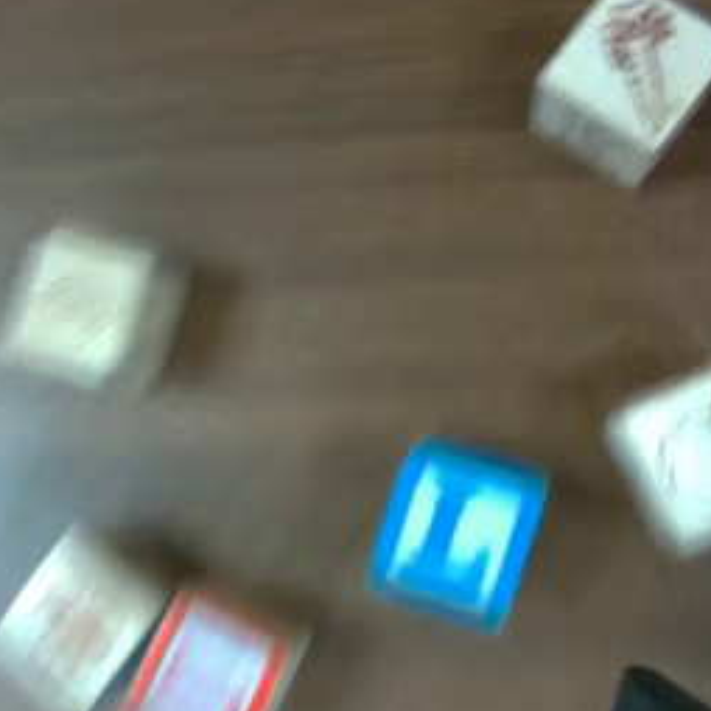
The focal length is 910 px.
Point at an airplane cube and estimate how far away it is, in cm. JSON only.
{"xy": [468, 502], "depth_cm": 19.3}
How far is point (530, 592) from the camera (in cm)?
21.8
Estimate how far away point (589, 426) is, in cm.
21.9
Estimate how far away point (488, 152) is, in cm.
23.1
